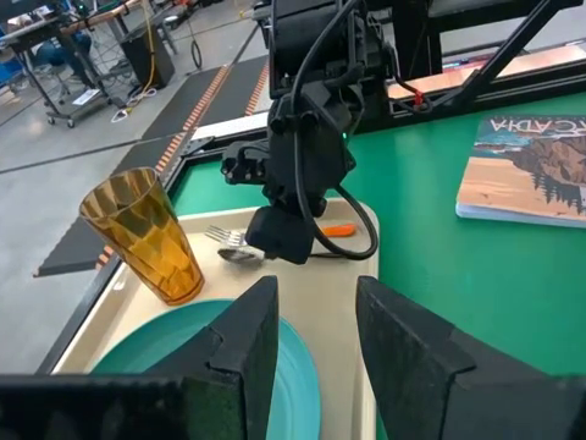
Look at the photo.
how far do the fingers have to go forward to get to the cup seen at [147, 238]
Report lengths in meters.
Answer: 0.313
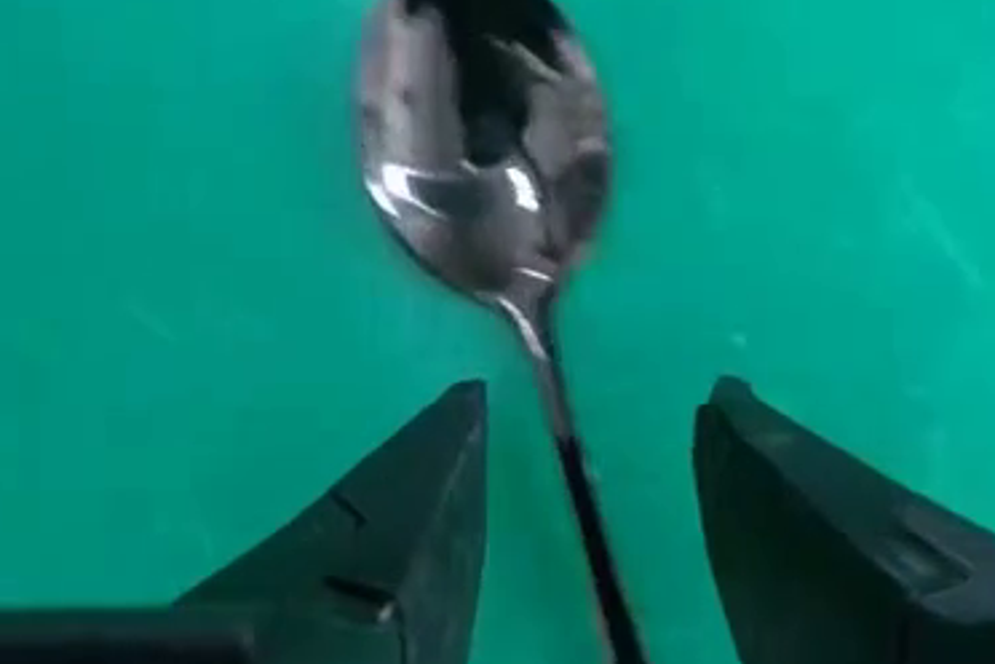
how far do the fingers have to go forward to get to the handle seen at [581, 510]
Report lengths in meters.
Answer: 0.014
